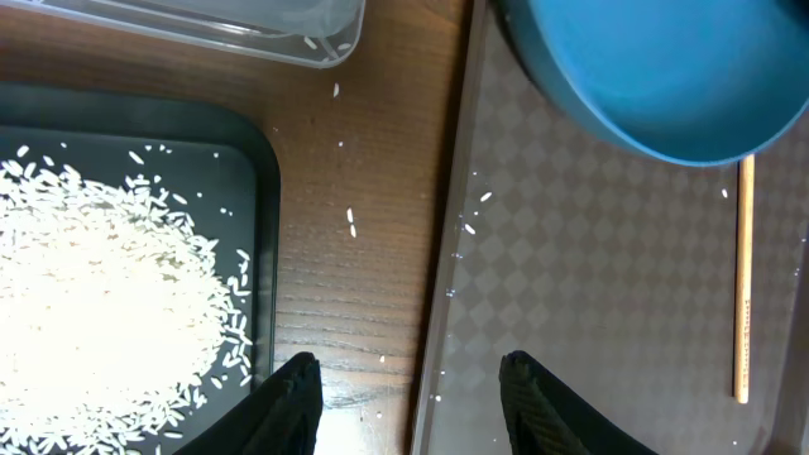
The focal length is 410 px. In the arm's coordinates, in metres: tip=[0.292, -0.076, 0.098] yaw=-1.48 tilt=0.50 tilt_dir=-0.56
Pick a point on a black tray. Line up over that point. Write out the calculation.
Black tray: at (105, 124)
Going straight down, the gripper lands at: (333, 282)
Gap right in the image ≈ -0.092 m
Gap up in the image ≈ 0.069 m
Image right, in the arm's axes = (cos(yaw), sin(yaw)) = (cos(-1.48), sin(-1.48)) = (0.091, -0.996)
Image up, in the arm's axes = (-sin(yaw), cos(yaw)) = (0.996, 0.091)
Move = gap right × image right + gap up × image up = -0.092 × (0.091, -0.996) + 0.069 × (0.996, 0.091) = (0.060, 0.098) m
Goal = tip + move = (0.292, -0.076) + (0.060, 0.098) = (0.352, 0.022) m
Distance to move = √(0.060² + 0.098²) = 0.115 m
Already lined up (within 0.02 m)? 0.115 ≥ 0.02, so no
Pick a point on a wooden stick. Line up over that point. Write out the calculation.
Wooden stick: at (746, 292)
Going straight down, the gripper lands at: (333, 282)
Gap right in the image ≈ 0.275 m
Gap up in the image ≈ -0.018 m
Image right, in the arm's axes = (cos(yaw), sin(yaw)) = (cos(-1.48), sin(-1.48)) = (0.091, -0.996)
Image up, in the arm's axes = (-sin(yaw), cos(yaw)) = (0.996, 0.091)
Move = gap right × image right + gap up × image up = 0.275 × (0.091, -0.996) + (-0.018) × (0.996, 0.091) = (0.007, -0.276) m
Goal = tip + move = (0.292, -0.076) + (0.007, -0.276) = (0.299, -0.352) m
Distance to move = √(0.007² + (-0.276)²) = 0.276 m
Already lined up (within 0.02 m)? 0.276 ≥ 0.02, so no
